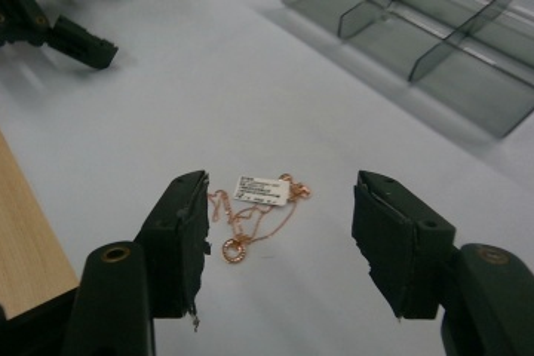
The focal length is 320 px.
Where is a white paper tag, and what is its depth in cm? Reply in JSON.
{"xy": [260, 190], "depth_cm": 18.2}
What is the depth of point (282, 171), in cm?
18.9
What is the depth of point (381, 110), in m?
0.203
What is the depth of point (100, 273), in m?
0.062
